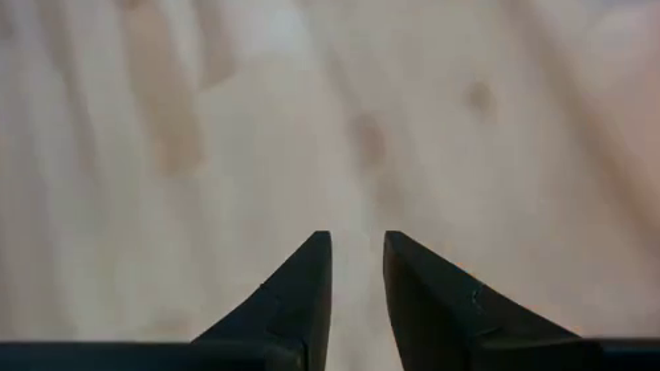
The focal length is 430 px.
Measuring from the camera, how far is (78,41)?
13.40 inches

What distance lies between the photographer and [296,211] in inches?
10.37

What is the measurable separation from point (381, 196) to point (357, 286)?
5.3 centimetres

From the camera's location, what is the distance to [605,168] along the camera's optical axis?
0.723 ft

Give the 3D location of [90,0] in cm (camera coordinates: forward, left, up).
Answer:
(34.5, 19.6, 15.2)

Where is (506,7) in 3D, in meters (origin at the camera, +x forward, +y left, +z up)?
(0.247, -0.103, 0.104)

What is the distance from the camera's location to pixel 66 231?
1.016 ft

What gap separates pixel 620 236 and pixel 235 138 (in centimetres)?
22.6

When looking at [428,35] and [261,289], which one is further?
[428,35]

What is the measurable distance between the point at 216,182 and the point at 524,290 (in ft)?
0.632

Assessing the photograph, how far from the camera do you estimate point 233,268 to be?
26.9 cm

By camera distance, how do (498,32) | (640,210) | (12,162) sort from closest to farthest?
1. (640,210)
2. (498,32)
3. (12,162)

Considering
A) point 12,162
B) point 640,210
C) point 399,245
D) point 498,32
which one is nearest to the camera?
point 399,245

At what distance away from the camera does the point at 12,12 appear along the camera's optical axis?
0.372 m

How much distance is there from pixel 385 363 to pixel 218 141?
0.172m

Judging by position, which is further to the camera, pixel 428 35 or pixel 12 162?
pixel 12 162

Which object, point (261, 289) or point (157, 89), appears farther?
point (157, 89)

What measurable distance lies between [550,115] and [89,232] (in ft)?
1.010

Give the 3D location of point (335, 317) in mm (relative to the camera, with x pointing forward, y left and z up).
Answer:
(246, -3, -75)

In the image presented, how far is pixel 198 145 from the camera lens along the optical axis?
29.1cm

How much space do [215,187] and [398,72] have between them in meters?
0.138

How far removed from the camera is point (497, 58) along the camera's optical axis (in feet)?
0.801

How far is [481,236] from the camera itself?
232 mm
